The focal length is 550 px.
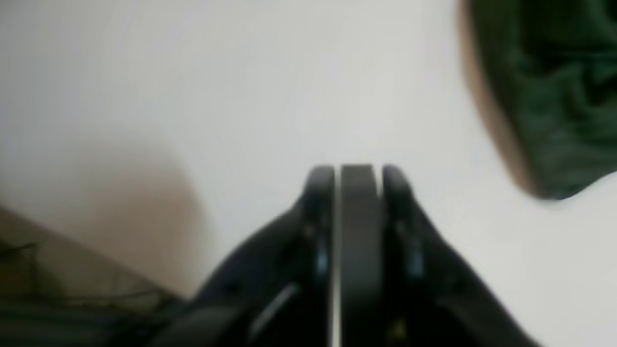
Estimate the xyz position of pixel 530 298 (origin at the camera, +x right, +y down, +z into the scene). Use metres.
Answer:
(0.076, 0.043, 0.180)

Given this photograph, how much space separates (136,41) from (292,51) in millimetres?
80

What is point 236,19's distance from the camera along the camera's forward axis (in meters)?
0.261

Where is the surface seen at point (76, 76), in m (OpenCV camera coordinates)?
(-0.110, -0.045, 0.278)

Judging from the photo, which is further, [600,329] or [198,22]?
[198,22]

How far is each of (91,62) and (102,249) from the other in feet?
0.308

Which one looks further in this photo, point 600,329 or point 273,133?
point 273,133

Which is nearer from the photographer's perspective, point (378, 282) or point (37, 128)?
point (378, 282)

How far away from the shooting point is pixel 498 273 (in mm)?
186

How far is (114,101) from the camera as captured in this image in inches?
10.46

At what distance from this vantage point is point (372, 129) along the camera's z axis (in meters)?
0.220

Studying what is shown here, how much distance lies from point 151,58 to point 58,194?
0.075 m

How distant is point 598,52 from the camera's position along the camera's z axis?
18.5 cm

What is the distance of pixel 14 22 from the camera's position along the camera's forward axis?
301mm

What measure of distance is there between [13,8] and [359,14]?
0.605 feet

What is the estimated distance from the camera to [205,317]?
0.076 meters

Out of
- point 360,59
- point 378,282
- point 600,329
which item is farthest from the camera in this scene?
point 360,59

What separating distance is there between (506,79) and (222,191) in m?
0.120

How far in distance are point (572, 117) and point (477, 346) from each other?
0.486 ft

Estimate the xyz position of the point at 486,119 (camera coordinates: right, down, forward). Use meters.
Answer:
(0.068, -0.020, 0.207)

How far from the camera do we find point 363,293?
95mm

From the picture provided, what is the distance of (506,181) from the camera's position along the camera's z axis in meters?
0.196

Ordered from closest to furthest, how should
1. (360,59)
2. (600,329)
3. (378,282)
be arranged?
(378,282)
(600,329)
(360,59)
